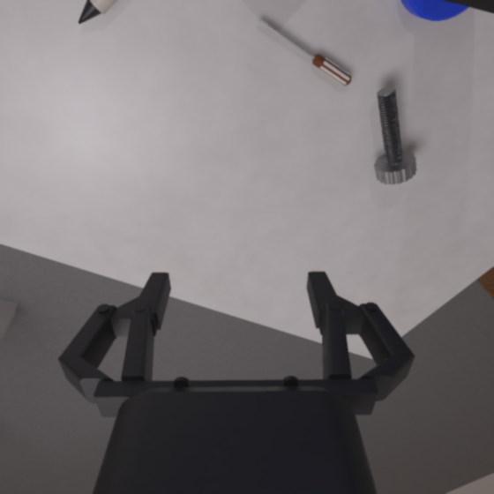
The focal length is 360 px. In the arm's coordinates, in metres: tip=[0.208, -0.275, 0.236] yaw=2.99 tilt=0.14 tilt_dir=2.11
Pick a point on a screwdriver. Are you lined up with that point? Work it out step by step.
Screwdriver: at (316, 59)
Spot straight below the gripper: (216, 96)
Error right in the picture ≈ 0.105 m
Error up in the picture ≈ 0.037 m
Picture right, in the arm's axes = (cos(yaw), sin(yaw)) = (cos(2.99), sin(2.99)) = (-0.989, 0.151)
Picture up, in the arm's axes = (-sin(yaw), cos(yaw)) = (-0.151, -0.989)
Move = error right × picture right + error up × picture up = 0.105 × (-0.989, 0.151) + 0.037 × (-0.151, -0.989) = (-0.109, -0.021) m
Goal = tip + move = (0.208, -0.275) + (-0.109, -0.021) = (0.099, -0.296) m
Length of the move = √((-0.109)² + (-0.021)²) = 0.111 m
Lined up (within 0.02 m)? 0.111 ≥ 0.02, so no
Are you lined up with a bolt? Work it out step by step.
Bolt: at (394, 159)
Spot straight below the gripper: (216, 96)
Error right in the picture ≈ 0.210 m
Error up in the picture ≈ -0.069 m
Picture right, in the arm's axes = (cos(yaw), sin(yaw)) = (cos(2.99), sin(2.99)) = (-0.989, 0.151)
Picture up, in the arm's axes = (-sin(yaw), cos(yaw)) = (-0.151, -0.989)
Move = error right × picture right + error up × picture up = 0.210 × (-0.989, 0.151) + (-0.069) × (-0.151, -0.989) = (-0.197, 0.100) m
Goal = tip + move = (0.208, -0.275) + (-0.197, 0.100) = (0.011, -0.175) m
Length of the move = √((-0.197)² + 0.100²) = 0.221 m
Lined up (within 0.02 m)? 0.221 ≥ 0.02, so no
